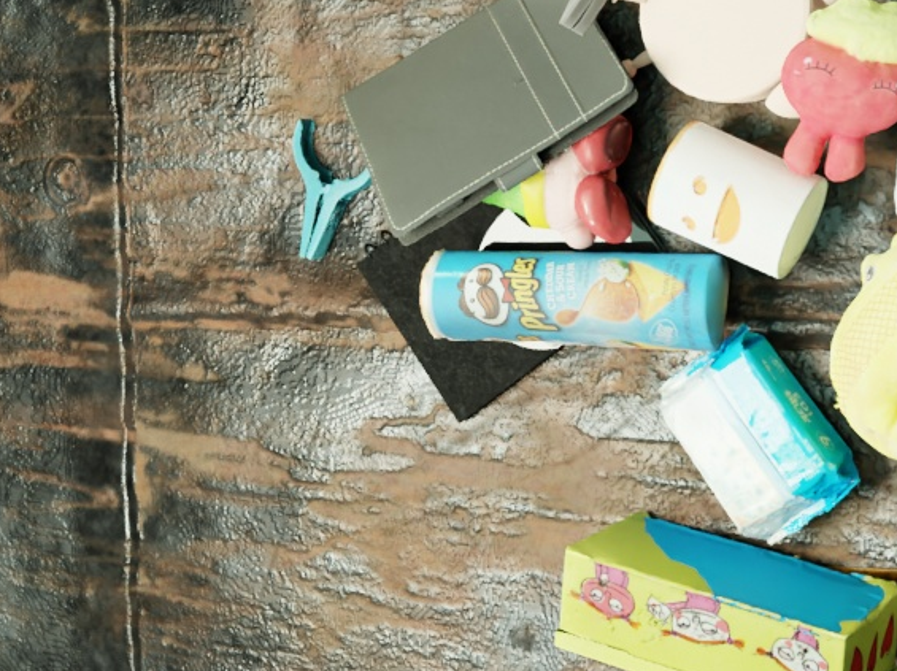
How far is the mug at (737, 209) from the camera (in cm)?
105.6
